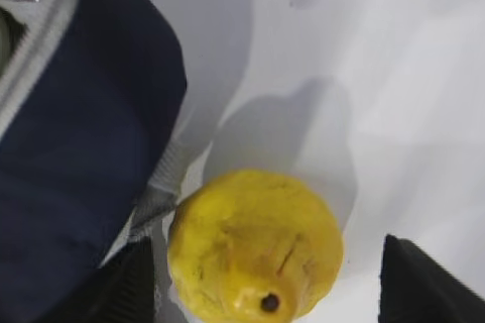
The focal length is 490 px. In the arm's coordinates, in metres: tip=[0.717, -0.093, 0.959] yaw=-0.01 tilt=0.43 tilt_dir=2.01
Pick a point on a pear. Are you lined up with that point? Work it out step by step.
Pear: at (254, 247)
Where the gripper would land: (304, 217)
Offset right in the picture ≈ -0.017 m
Offset up in the picture ≈ -0.008 m
Picture right, in the arm's axes = (cos(yaw), sin(yaw)) = (cos(-0.01), sin(-0.01)) = (1.000, -0.010)
Picture up, in the arm's axes = (-sin(yaw), cos(yaw)) = (0.010, 1.000)
Move = offset right × picture right + offset up × picture up = -0.017 × (1.000, -0.010) + (-0.008) × (0.010, 1.000) = (-0.017, -0.008) m
Target = tip + move = (0.717, -0.093) + (-0.017, -0.008) = (0.700, -0.101) m
Distance to move = √((-0.017)² + (-0.008)²) = 0.019 m
Lined up (within 0.02 m)? 0.019 < 0.02, so yes
